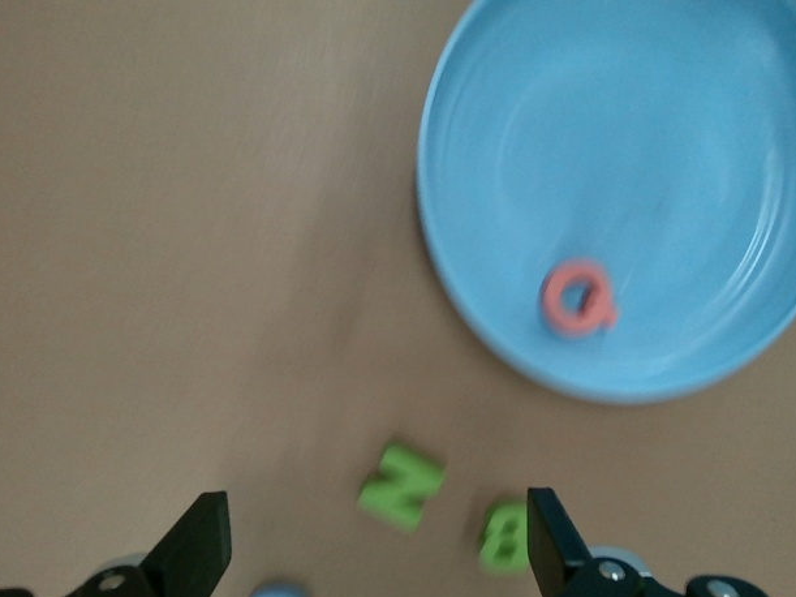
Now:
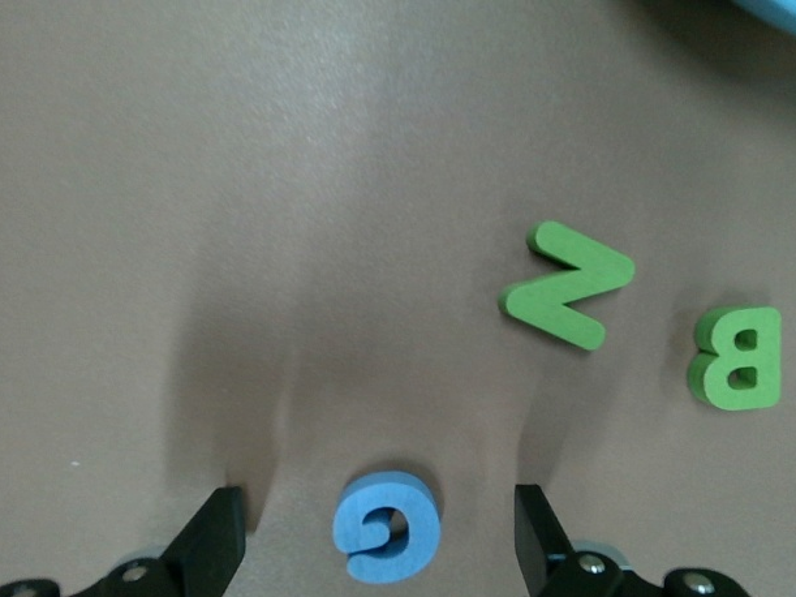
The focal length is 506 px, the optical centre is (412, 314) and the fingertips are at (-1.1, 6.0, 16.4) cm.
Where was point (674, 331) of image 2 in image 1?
[467, 518]
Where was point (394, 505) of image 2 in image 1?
out of view
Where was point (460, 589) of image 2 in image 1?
out of view
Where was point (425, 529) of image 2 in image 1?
out of view
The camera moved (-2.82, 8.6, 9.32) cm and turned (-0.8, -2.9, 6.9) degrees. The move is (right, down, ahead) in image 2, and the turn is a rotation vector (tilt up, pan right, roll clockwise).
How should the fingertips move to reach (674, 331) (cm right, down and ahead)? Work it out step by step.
In image 1: (467, 518)
Lens distortion: small
Corrected for the turn = (467, 518) rotated by (0.8, 2.9, -6.9) degrees = (516, 502)
Shift in y = 502 - 331 = 171 px
Pixels from centre = 502 - 314 = 188 px
Depth = (focal length * move down - pixels from centre * move ahead) / shift = (506 * 8.6 - 188 * 9.32) / 171 = (4351.6 - 1752.16) / 171 = 2599.44 / 171 = 15.2 cm
Right of the camera = (x - centre x) * depth / focal length = (674 - 412) * 15.2 / 506 = 7.9 cm
Down from the camera = (y - centre y) * depth / focal length = (331 - 314) * 15.2 / 506 = 0.5 cm
From the fingertips = (right, down, depth) - fingertips = (7.9, 0.5, 15.2) - (-1.1, 6.0, 16.4) = (9.0, -5.5, -1.2) cm
Between the fingers? no
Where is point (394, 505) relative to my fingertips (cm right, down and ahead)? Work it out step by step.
In image 1: out of view, so can't triangulate
Depth by eye ≈ 14.6 cm
Right of the camera = (x - centre x) * depth / focal length = (394 - 412) * 14.6 / 506 = -0.5 cm
Down from the camera = (y - centre y) * depth / focal length = (505 - 314) * 14.6 / 506 = 5.5 cm
From the fingertips = (right, down, depth) - fingertips = (-0.5, 5.5, 14.6) - (-1.1, 6.0, 16.4) = (0.6, -0.5, -1.8) cm
Between the fingers? yes
